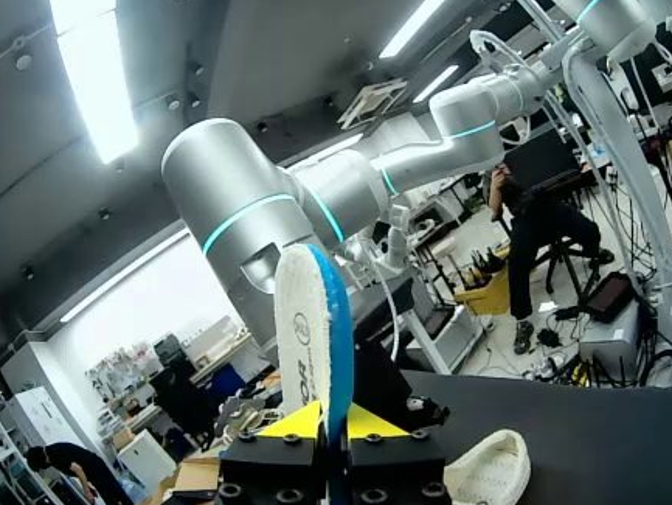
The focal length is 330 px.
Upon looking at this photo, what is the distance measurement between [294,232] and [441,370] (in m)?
1.69

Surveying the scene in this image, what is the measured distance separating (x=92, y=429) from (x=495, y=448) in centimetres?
499.0

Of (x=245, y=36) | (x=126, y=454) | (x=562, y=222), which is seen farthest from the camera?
(x=126, y=454)

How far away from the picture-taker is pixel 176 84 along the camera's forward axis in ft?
9.01

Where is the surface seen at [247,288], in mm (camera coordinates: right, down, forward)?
(-68, 27, 244)

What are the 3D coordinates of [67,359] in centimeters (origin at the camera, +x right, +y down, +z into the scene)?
(-399.0, 145.6, 344.7)

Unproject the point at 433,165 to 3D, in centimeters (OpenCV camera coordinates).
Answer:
(20.2, -18.4, 64.8)

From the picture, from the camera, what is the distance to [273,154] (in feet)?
16.36

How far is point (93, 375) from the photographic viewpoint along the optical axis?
358.4 centimetres

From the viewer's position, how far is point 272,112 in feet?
15.38

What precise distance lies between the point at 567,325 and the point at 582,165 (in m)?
0.90

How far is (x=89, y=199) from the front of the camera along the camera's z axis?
3158 mm

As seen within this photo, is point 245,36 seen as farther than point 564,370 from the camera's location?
Yes

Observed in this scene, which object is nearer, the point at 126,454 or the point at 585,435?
the point at 585,435

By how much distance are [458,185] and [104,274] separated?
6.37 m

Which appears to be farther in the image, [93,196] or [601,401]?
[93,196]

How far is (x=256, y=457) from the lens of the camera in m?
0.07

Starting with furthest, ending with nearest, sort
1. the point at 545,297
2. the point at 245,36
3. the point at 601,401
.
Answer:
the point at 245,36 → the point at 545,297 → the point at 601,401

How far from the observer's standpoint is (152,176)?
3885mm

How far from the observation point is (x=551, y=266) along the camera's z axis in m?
1.99

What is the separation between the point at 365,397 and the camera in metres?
0.23

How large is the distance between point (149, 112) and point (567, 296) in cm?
400.9

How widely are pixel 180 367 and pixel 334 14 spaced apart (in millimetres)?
4878
